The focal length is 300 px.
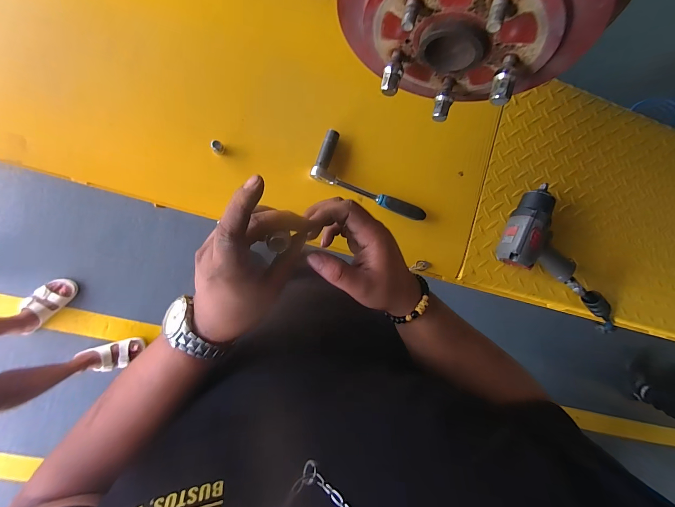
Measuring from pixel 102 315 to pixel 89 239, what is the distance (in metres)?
0.332

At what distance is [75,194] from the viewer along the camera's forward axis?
49.22 inches

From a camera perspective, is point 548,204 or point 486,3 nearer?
point 486,3

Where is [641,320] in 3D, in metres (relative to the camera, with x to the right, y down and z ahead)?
(0.733, 0.160, 0.728)

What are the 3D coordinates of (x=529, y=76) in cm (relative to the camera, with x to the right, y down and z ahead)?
(19.2, -17.8, 30.3)

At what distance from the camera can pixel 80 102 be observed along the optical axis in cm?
53.9

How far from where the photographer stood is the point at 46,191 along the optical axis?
1243 mm

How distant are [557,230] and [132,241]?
1571mm

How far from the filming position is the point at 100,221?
4.208ft

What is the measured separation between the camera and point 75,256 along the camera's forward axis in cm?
129.2

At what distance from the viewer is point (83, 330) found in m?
1.286

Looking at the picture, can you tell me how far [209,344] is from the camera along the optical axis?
0.904 ft

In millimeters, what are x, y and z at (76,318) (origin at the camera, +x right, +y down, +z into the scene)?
(-1099, 273, 1274)

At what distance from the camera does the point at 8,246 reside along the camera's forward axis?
1.244 m

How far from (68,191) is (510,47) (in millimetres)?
1593

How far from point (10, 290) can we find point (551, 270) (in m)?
1.902

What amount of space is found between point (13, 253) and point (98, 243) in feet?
1.047

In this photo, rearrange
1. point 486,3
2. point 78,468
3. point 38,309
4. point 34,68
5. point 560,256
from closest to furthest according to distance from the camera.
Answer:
point 486,3
point 78,468
point 34,68
point 560,256
point 38,309

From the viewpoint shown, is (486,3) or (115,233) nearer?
(486,3)

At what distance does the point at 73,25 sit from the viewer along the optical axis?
513 mm

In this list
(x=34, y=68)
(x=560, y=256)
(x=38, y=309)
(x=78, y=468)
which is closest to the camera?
(x=78, y=468)

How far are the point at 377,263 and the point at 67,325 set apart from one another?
1.551 metres

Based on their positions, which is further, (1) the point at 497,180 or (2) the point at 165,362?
(1) the point at 497,180
